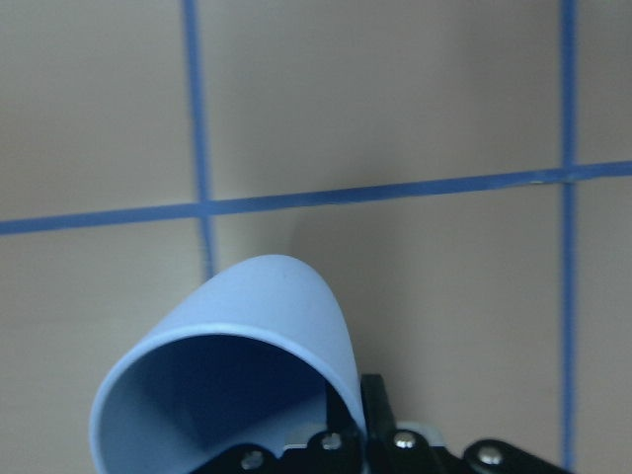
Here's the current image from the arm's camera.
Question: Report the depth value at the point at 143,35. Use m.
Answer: approximately 0.307 m

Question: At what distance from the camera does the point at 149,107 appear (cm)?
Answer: approximately 31.3 cm

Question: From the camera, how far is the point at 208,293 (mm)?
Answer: approximately 167 mm

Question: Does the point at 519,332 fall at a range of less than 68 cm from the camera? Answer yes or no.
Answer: yes

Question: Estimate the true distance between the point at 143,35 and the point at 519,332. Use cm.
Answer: approximately 32.8 cm

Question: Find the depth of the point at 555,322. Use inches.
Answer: approximately 12.7 in

